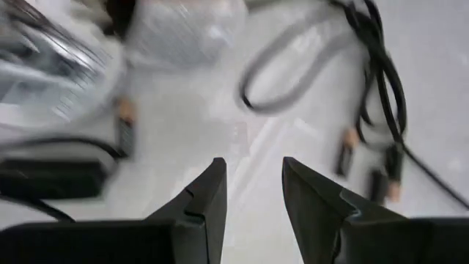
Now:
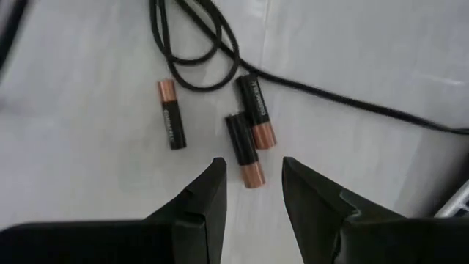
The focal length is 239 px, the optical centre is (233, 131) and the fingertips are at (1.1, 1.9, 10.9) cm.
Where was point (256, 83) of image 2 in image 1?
[403, 159]
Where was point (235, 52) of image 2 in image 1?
[400, 133]
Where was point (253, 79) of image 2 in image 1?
[405, 156]
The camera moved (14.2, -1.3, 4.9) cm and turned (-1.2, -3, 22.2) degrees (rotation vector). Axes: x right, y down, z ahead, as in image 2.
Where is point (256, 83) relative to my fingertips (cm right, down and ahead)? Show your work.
In image 1: (403, 159)
Lens distortion: small
Without the rotation = (403, 159) rotated by (1.2, 3, -22.2) degrees = (419, 84)
Disparity in x = 419 - 256 = 163 px
Pixels from centre = 419 - 233 = 186 px
Depth = (focal length · move right - pixels from centre · move ahead) / disparity = (239 · 14.2 - 186 · 4.9) / 163 = (3393.8 - 911.4) / 163 = 2482.4 / 163 = 15.2 cm
Right of the camera = (x - centre x) · depth / focal length = (256 - 233) · 15.2 / 239 = 1.5 cm
Down from the camera = (y - centre y) · depth / focal length = (83 - 131) · 15.2 / 239 = -3.1 cm
From the fingertips = (right, down, depth) - fingertips = (1.5, -3.1, 15.2) - (1.1, 1.9, 10.9) = (0.4, -5.0, 4.3) cm
Between the fingers? no
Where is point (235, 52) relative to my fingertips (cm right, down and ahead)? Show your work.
In image 1: (400, 133)
Lens distortion: small
Without the rotation = (400, 133) rotated by (1.2, 3, -22.2) degrees = (406, 60)
Disparity in x = 406 - 235 = 171 px
Pixels from centre = 406 - 233 = 173 px
Depth = (focal length · move right - pixels from centre · move ahead) / disparity = (239 · 14.2 - 173 · 4.9) / 171 = (3393.8 - 847.7) / 171 = 2546.1 / 171 = 14.9 cm
Right of the camera = (x - centre x) · depth / focal length = (235 - 233) · 14.9 / 239 = 0.1 cm
Down from the camera = (y - centre y) · depth / focal length = (52 - 131) · 14.9 / 239 = -4.9 cm
From the fingertips = (right, down, depth) - fingertips = (0.1, -4.9, 14.9) - (1.1, 1.9, 10.9) = (-1.0, -6.8, 4.0) cm
Between the fingers? no
